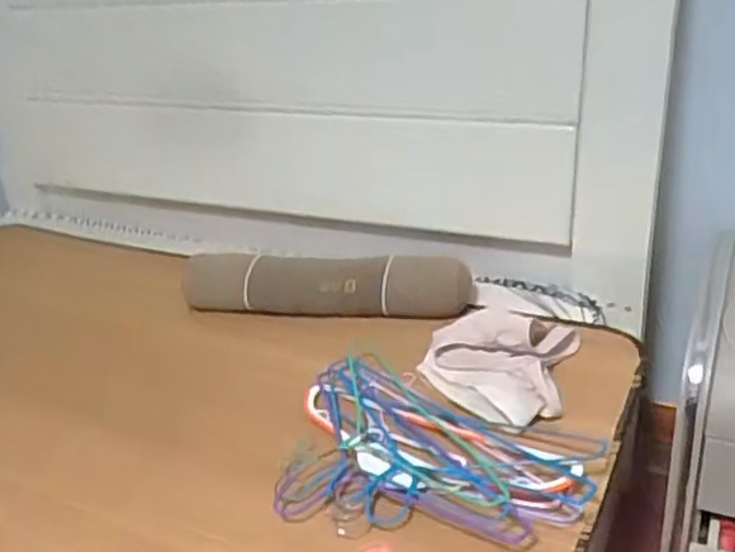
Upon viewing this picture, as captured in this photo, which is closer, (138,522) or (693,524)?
(138,522)

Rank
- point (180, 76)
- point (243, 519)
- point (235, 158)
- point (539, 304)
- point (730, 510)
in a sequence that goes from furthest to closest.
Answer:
point (235, 158), point (180, 76), point (539, 304), point (730, 510), point (243, 519)

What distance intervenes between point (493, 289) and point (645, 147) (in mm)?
445

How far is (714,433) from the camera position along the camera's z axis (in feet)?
3.231

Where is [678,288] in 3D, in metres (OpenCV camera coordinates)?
(0.609, 0.024, 1.461)

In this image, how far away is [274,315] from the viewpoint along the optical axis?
49.11 inches

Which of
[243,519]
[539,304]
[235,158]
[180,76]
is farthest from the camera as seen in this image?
[235,158]

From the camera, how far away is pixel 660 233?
1.350 m

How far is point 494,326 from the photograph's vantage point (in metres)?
1.064

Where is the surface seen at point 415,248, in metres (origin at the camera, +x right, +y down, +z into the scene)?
(0.090, -0.052, 1.413)

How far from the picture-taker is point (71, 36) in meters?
1.510

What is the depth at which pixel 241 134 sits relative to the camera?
1.515 metres

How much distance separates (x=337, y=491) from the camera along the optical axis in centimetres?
89.6

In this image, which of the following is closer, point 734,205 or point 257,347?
point 257,347

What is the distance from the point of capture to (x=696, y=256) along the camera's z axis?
1444 mm

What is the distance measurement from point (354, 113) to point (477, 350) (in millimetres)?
515

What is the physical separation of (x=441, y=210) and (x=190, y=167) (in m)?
0.650

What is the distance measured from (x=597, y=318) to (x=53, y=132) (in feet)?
4.177

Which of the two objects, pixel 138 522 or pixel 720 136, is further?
pixel 720 136

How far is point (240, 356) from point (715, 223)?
0.921m

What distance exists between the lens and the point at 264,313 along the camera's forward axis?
49.07 inches

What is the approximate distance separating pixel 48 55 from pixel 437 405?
1.164 metres

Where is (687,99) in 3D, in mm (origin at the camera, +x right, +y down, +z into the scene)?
(527, -291, 1229)
